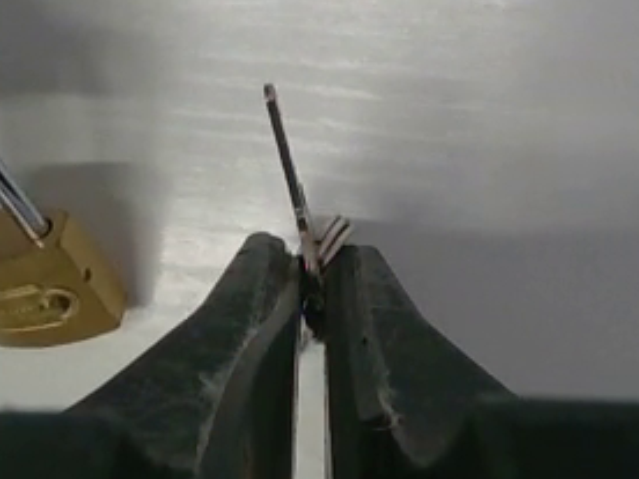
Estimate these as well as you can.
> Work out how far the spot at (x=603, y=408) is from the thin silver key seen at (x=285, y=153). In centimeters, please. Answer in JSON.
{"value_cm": 12.9}
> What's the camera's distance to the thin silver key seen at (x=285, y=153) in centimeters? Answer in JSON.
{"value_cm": 16.1}
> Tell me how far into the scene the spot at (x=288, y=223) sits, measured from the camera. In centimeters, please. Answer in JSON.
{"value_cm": 16.4}
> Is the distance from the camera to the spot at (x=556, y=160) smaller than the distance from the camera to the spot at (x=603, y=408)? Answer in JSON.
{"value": false}
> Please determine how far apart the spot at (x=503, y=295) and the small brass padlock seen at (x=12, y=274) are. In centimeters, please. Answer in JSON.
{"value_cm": 8.6}
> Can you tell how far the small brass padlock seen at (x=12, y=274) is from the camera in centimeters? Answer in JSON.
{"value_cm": 16.2}
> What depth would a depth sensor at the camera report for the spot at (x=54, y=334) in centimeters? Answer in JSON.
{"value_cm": 17.4}
